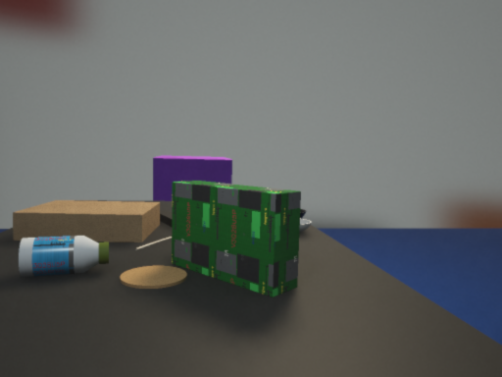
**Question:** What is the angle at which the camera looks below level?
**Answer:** 5 deg

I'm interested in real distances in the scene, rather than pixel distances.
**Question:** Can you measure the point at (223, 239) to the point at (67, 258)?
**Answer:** 20.4cm

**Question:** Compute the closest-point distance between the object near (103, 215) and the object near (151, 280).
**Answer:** 16.7cm

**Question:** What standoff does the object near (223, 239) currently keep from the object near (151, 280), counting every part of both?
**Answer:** 1.3cm

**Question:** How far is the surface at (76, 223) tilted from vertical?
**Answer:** 0 deg

